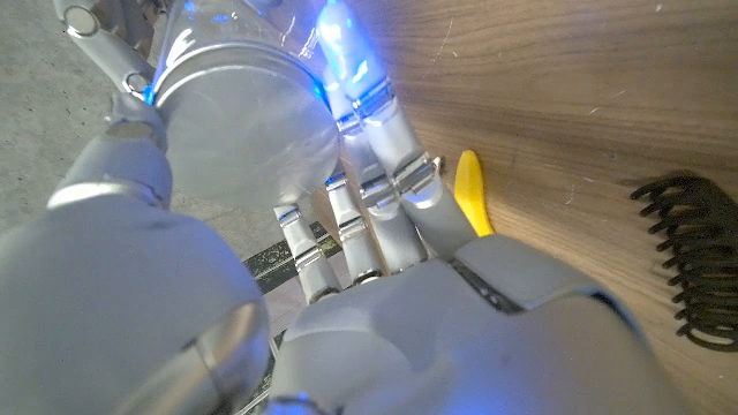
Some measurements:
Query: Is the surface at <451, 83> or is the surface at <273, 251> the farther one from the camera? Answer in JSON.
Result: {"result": "surface at <273, 251>"}
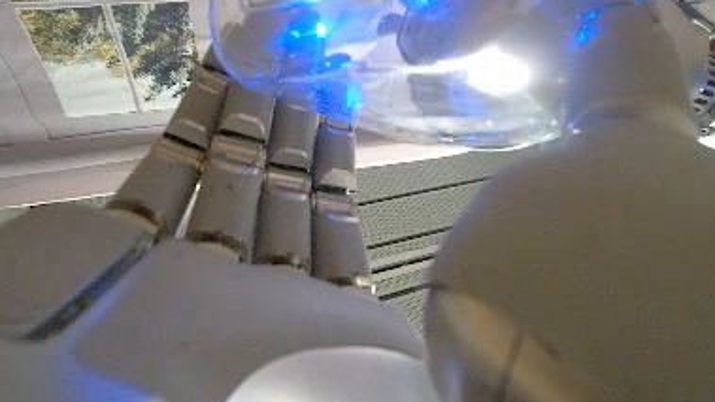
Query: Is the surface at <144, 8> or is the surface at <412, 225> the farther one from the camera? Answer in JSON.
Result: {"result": "surface at <412, 225>"}
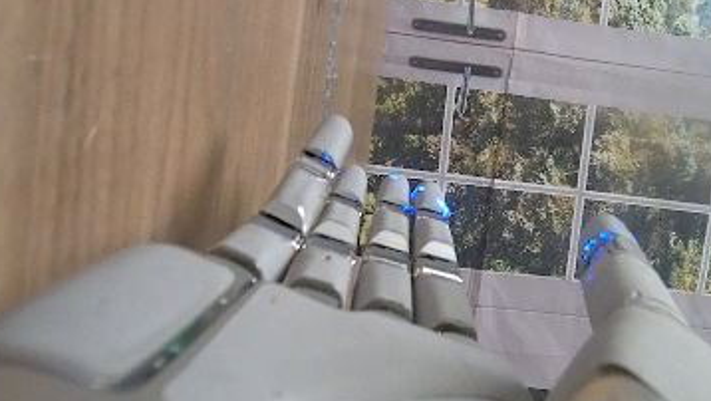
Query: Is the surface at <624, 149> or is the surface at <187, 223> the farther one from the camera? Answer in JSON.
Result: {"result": "surface at <624, 149>"}
